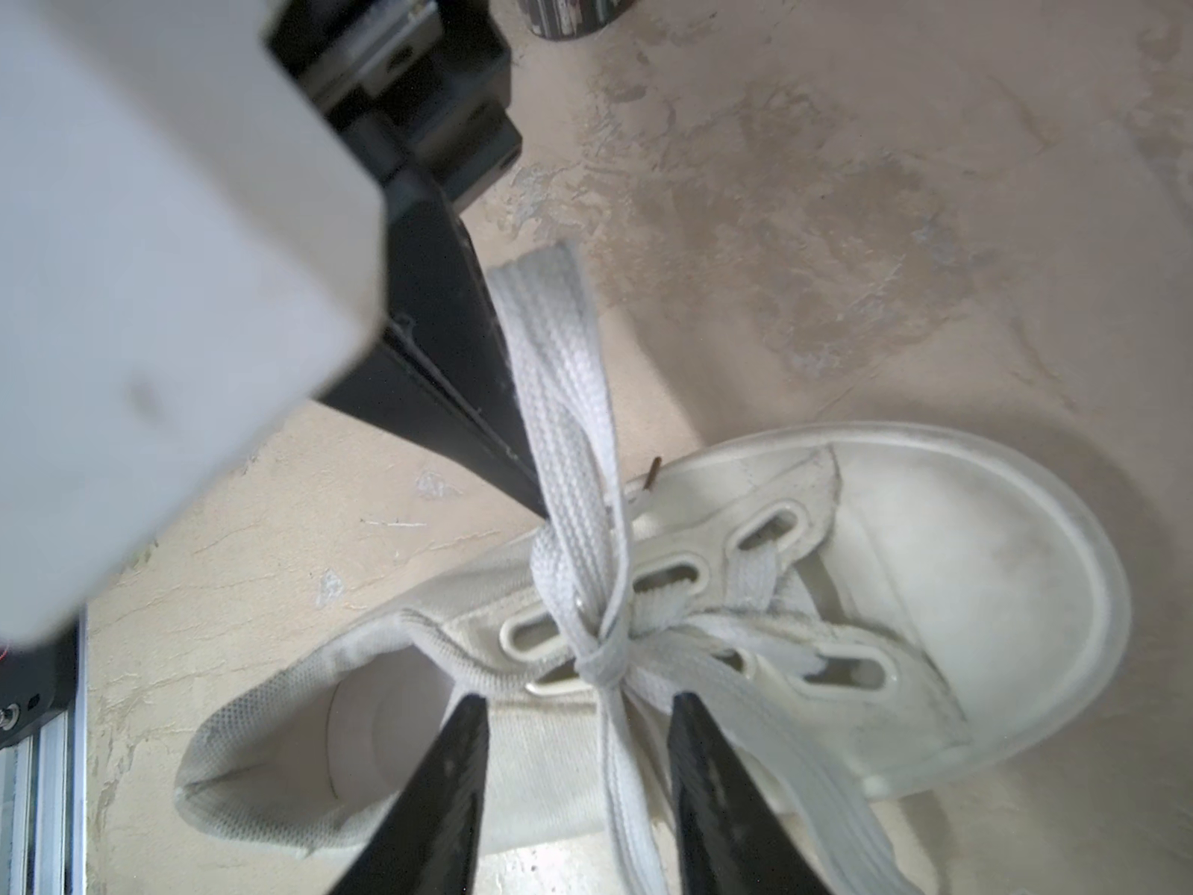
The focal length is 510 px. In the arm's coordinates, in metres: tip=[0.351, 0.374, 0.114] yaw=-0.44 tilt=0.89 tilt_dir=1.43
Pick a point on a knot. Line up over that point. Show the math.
Knot: pixel (598, 659)
Where the gripper would land: (612, 714)
Gap right in the picture ≈ 0.000 m
Gap up in the picture ≈ 0.011 m
Picture right, in the arm's axes = (cos(yaw), sin(yaw)) = (cos(-0.44), sin(-0.44)) = (0.905, -0.426)
Picture up, in the arm's axes = (-sin(yaw), cos(yaw)) = (0.426, 0.905)
Move = gap right × picture right + gap up × picture up = 0.000 × (0.905, -0.426) + 0.011 × (0.426, 0.905) = (0.005, 0.010) m
Goal = tip + move = (0.351, 0.374) + (0.005, 0.010) = (0.356, 0.384) m
Length of the move = √(0.005² + 0.010²) = 0.011 m
Lined up to begin with (within 0.02 m)? 0.011 < 0.02, so yes
